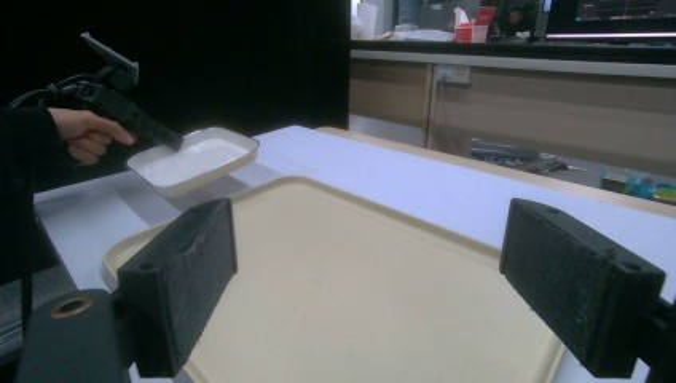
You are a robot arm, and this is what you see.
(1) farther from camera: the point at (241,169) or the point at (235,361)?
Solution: The point at (241,169) is the more distant one.
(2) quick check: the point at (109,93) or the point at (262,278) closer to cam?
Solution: It's the point at (262,278).
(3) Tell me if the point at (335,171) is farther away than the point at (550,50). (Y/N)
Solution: N
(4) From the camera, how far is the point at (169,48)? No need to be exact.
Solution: Estimated at 76 centimeters.
